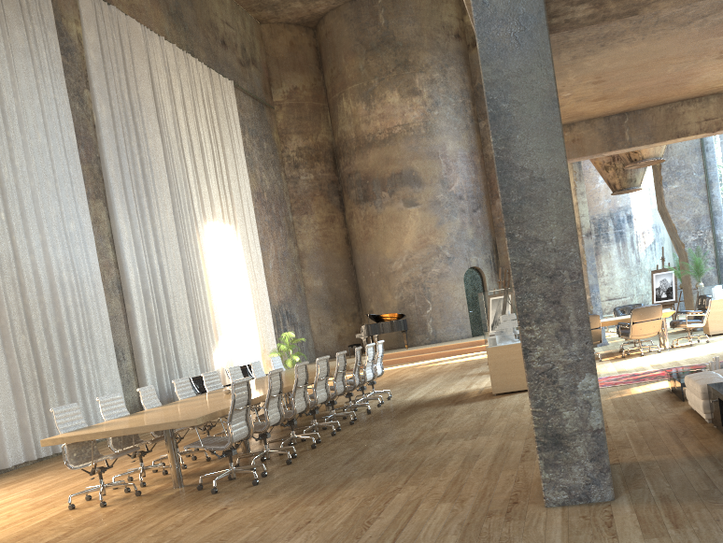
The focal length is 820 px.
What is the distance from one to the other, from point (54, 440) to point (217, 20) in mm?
19006

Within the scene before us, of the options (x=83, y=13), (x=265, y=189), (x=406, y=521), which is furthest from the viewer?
(x=265, y=189)

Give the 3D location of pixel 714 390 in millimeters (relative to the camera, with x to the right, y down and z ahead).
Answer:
(2946, 979, 6651)

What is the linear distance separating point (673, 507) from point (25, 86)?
13202 millimetres

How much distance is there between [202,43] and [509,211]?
19.5m

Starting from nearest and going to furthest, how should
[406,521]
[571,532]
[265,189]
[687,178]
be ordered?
[571,532] < [406,521] < [687,178] < [265,189]

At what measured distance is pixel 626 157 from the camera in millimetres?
16825

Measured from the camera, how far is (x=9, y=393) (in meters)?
12.5

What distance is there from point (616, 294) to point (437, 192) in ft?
21.4

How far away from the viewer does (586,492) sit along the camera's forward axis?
507 cm

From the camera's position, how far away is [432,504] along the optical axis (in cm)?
575

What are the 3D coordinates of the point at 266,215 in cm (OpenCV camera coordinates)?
(-287, -166, 2561)

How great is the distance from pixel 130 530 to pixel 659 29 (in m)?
7.03

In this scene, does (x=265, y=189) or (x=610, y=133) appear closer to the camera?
(x=610, y=133)

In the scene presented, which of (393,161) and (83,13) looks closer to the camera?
(83,13)

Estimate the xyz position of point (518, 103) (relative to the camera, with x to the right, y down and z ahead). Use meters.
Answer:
(0.98, -1.04, 5.25)

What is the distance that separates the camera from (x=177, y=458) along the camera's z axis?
8358 mm

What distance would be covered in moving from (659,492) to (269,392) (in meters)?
4.61

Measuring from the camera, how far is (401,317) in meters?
26.0

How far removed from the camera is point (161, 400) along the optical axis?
16915 mm

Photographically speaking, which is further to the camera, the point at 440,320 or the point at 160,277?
the point at 440,320

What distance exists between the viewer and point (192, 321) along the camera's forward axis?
62.3 ft

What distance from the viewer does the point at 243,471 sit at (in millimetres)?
7833
